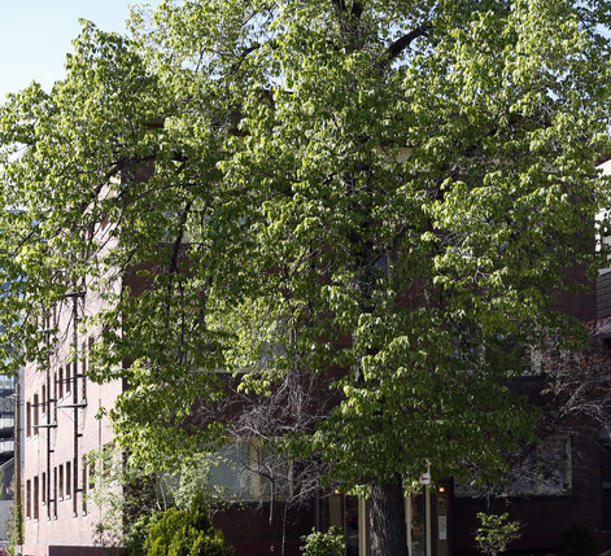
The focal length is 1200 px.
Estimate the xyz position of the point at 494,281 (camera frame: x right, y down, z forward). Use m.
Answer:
(3.06, 0.06, 19.33)

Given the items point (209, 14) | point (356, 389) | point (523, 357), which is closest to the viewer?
point (356, 389)

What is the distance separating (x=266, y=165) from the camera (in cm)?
2075

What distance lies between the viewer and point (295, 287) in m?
21.6

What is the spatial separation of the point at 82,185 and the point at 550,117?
815 centimetres

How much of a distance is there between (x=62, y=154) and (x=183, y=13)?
209 inches

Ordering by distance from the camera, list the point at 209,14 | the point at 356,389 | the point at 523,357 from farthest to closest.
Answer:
the point at 523,357 → the point at 209,14 → the point at 356,389

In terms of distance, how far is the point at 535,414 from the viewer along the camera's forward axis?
869 inches

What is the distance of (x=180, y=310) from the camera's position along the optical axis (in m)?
21.3

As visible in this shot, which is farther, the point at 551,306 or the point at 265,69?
the point at 551,306

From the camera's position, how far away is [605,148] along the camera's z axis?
66.2 ft

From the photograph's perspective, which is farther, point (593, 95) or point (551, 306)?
point (551, 306)

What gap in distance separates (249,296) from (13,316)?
4.06 metres

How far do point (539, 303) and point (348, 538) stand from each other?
40.1ft

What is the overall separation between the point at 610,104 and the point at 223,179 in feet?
22.1

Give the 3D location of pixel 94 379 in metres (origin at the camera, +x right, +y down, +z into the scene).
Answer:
(-3.83, 1.83, 21.64)

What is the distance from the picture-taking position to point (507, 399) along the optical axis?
21.6 meters

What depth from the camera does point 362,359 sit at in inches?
777

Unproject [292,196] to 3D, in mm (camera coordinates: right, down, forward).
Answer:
(-234, -1469, 21567)

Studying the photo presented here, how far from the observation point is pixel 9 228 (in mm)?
20770

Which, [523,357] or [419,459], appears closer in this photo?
[419,459]

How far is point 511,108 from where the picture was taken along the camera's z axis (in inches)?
784

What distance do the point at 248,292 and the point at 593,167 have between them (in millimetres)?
6243
